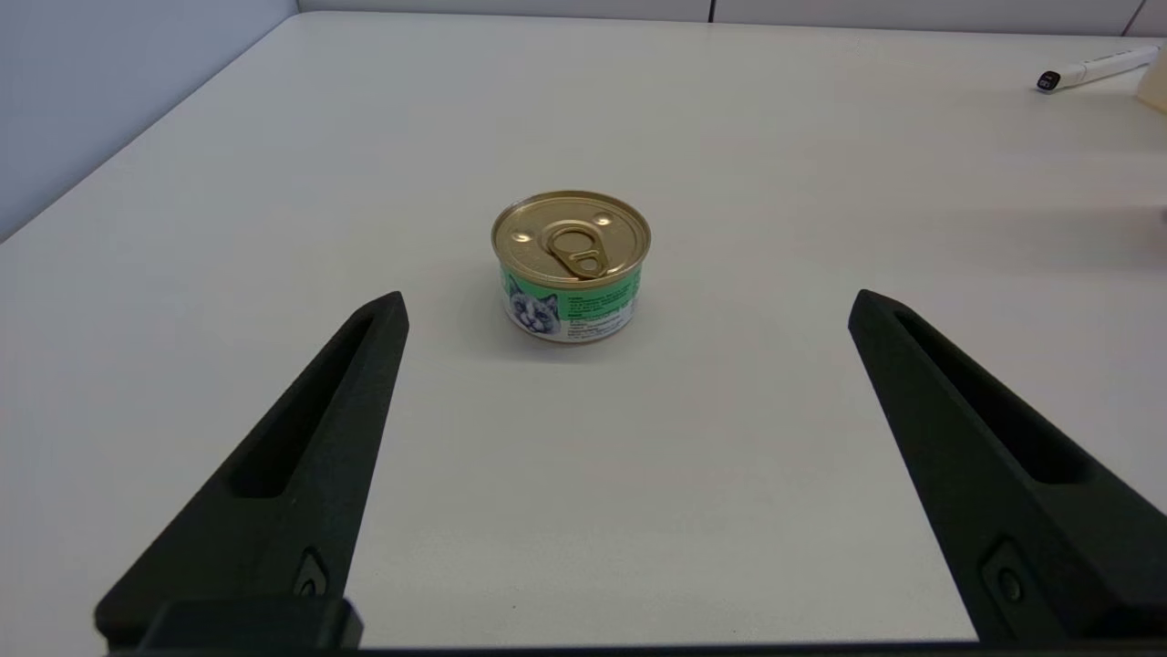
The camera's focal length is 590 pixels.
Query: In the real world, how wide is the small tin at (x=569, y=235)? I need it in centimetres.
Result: 5.4
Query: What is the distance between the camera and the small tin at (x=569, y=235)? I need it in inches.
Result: 9.7
